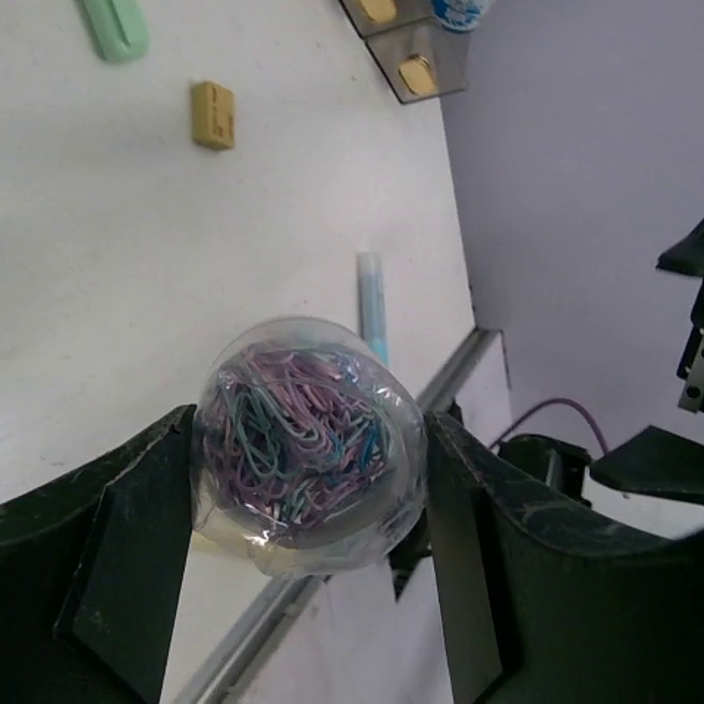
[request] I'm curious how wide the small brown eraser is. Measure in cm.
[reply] ~2.3 cm
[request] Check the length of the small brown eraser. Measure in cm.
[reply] ~3.6 cm
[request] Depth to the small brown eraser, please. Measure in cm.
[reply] ~31.9 cm
